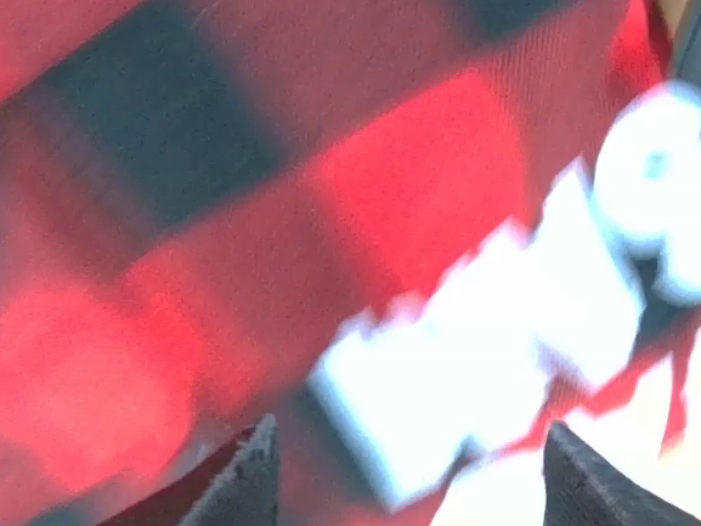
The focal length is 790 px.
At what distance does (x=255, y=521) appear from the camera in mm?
124

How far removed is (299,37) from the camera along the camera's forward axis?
173 mm

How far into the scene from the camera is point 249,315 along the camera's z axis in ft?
0.630

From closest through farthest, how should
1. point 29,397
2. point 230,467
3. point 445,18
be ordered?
point 230,467 < point 445,18 < point 29,397

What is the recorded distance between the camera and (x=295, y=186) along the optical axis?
0.603 feet

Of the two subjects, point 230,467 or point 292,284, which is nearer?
point 230,467

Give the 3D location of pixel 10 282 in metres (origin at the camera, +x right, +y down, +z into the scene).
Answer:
(-0.077, 0.005, 0.186)

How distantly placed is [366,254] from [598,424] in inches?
3.15

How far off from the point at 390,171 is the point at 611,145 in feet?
0.172

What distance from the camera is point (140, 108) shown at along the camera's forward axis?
7.03 inches

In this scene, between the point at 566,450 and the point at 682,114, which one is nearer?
the point at 566,450

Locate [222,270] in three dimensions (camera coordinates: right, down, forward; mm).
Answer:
(-30, 2, 189)

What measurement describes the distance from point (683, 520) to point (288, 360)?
0.118 meters

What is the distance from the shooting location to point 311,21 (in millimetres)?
173

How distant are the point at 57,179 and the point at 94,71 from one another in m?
0.025

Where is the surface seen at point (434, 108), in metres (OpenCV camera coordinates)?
(0.019, -0.034, 0.179)

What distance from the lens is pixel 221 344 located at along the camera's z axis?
0.193 metres

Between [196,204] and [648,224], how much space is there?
10.7 cm

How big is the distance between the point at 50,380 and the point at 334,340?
6.9cm

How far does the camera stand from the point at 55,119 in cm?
18.0

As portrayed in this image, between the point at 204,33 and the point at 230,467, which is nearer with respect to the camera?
the point at 230,467

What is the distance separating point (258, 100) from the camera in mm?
178

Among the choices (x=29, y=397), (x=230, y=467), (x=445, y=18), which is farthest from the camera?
(x=29, y=397)
